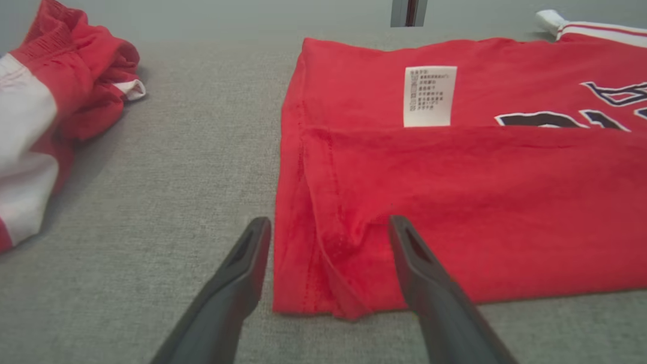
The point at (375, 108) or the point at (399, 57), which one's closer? point at (375, 108)
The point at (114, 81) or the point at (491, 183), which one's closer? point at (491, 183)
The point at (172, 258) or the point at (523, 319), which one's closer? point at (523, 319)
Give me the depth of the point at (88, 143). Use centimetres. 20.4
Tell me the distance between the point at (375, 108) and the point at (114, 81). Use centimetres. 20.2
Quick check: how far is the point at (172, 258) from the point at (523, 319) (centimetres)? 15.4
